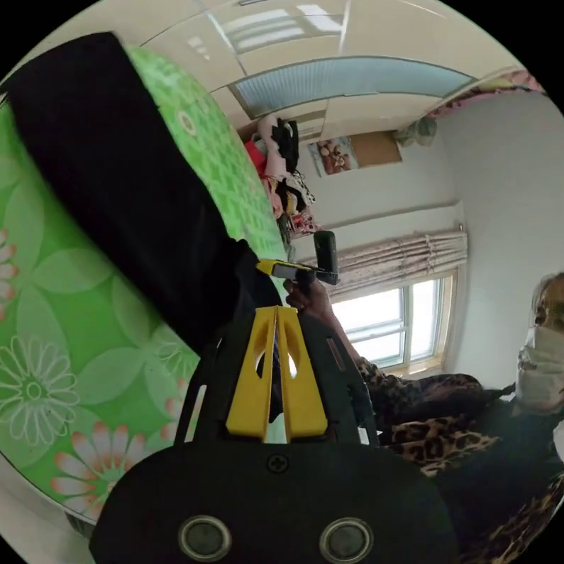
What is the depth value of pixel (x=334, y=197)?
240.3 centimetres
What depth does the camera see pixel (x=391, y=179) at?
220.9 centimetres
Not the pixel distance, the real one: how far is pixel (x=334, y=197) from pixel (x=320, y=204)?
20.3 centimetres
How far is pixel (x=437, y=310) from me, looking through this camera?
291.0 centimetres
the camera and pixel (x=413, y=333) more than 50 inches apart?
yes
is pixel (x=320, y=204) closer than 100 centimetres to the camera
no
